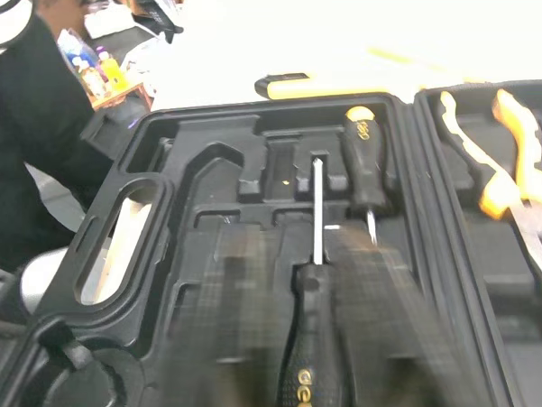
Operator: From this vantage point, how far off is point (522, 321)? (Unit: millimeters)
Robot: 140 mm.
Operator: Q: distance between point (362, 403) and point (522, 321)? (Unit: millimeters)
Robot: 112 mm.
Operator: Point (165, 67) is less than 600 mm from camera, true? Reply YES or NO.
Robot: YES.
